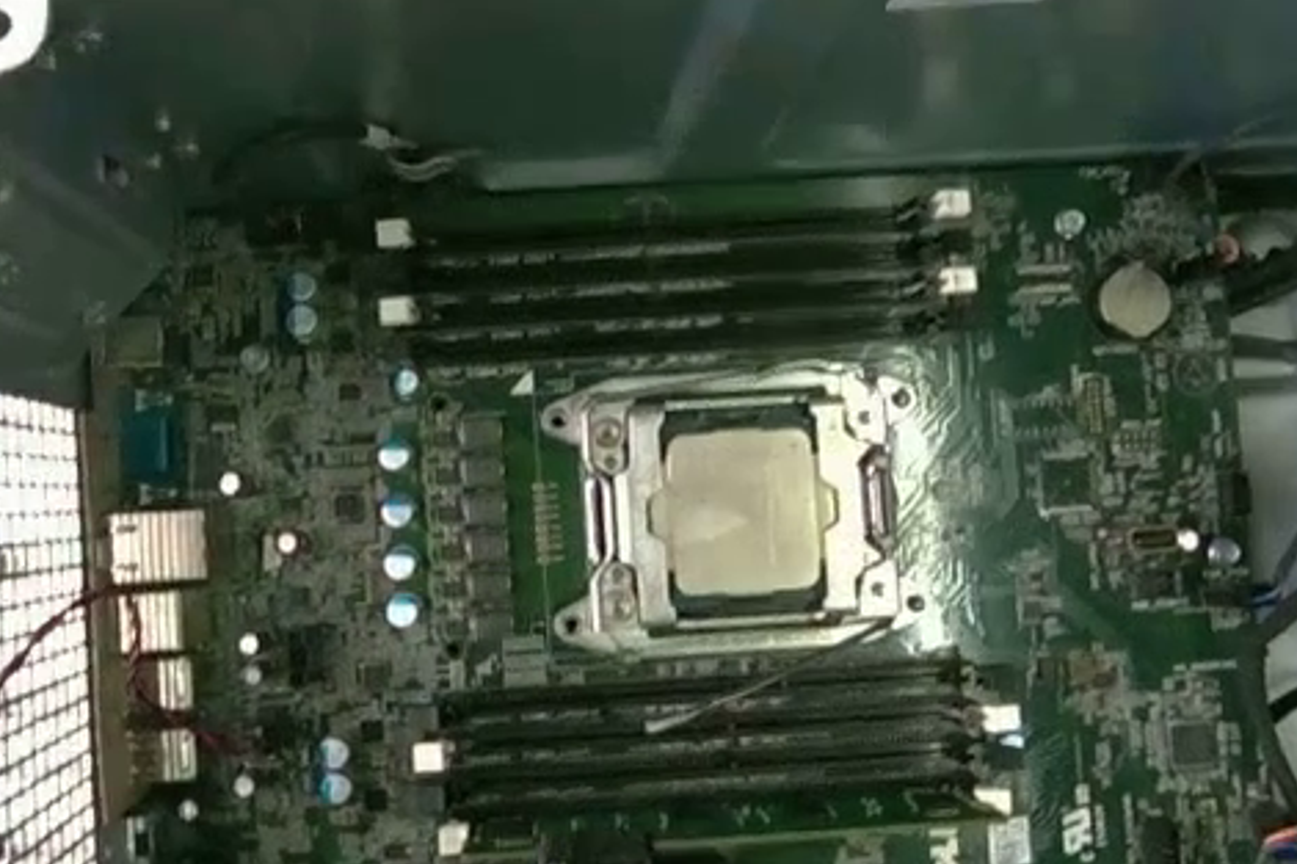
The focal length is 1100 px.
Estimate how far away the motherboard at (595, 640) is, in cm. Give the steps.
Actual size ≈ 29.3 cm
Opposite edges: (145, 655), (1237, 621)
Size in the image = √((1237 − 145)² + (655 − 621)²) = 1093 px
Depth = focal length × actual size / size in the image = 1100 × 29.3 / 1093 = 29.5 cm
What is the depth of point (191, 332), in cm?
29.7
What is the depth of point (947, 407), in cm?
30.1
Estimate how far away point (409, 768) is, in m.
0.29
